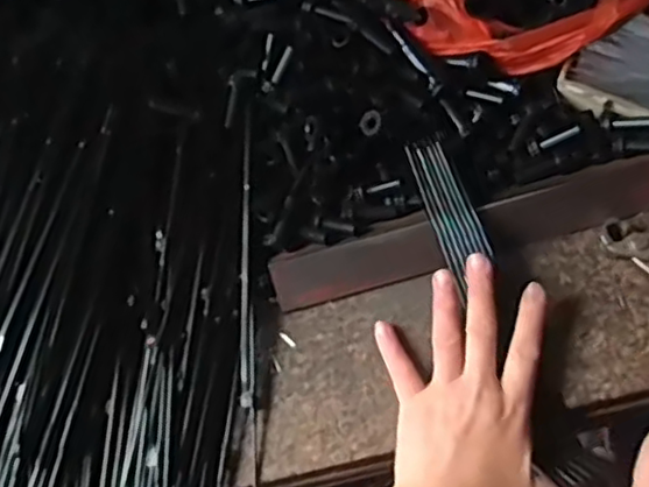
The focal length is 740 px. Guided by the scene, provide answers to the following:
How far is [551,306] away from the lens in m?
0.478

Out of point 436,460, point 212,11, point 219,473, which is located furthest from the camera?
point 212,11

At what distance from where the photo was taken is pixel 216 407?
0.483 metres

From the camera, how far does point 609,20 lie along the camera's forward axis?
1.574 feet

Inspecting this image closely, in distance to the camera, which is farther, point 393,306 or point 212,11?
point 212,11

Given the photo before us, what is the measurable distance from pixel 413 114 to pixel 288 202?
0.365 ft

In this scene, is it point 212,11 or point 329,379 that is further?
point 212,11

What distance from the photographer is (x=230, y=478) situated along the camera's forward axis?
0.474 metres

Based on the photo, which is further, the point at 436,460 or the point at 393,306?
the point at 393,306

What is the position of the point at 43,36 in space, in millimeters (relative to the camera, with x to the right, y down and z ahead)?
(-193, -144, 529)

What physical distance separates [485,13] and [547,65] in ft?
0.194

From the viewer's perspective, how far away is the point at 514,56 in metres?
0.513

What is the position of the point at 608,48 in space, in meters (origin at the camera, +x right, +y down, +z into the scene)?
(0.213, -0.146, 0.531)

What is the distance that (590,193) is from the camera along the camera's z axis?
19.35 inches

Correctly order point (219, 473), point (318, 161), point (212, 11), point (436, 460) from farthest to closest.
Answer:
point (212, 11) → point (318, 161) → point (219, 473) → point (436, 460)

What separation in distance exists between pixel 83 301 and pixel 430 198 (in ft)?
0.761

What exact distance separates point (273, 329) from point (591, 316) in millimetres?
212

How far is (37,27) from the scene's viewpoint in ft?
1.747

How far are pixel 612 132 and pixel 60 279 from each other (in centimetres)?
38.1

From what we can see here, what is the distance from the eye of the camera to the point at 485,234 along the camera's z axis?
48.2 centimetres

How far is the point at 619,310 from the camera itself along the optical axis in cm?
47.1

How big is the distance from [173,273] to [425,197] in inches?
6.87

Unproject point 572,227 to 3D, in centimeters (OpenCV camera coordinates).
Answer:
(17.1, -1.1, 49.6)
